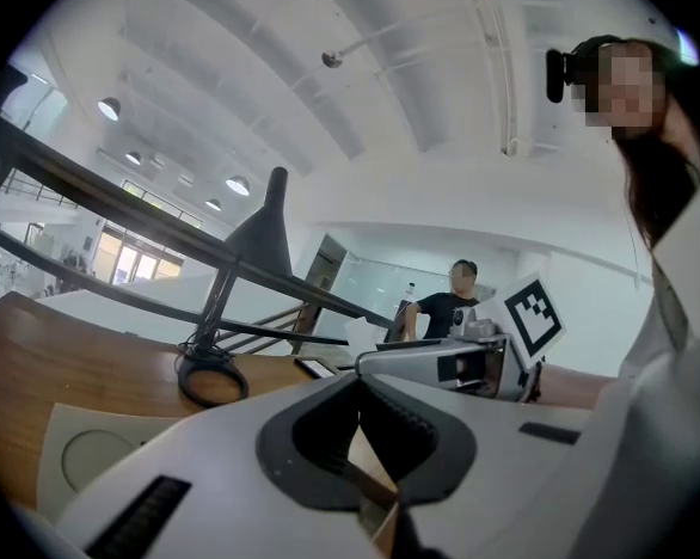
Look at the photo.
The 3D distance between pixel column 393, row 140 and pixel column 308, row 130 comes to 1.57 m.
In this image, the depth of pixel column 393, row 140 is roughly 2.57 m.
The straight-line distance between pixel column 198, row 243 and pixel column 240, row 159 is 4.71 m.
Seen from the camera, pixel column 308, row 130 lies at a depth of 2.80 m.
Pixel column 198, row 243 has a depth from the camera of 0.40 m.
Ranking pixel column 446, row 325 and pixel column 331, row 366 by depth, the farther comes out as pixel column 446, row 325.
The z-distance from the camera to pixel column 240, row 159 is 3.49 m.
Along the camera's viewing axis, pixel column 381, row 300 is 3.96 m out.
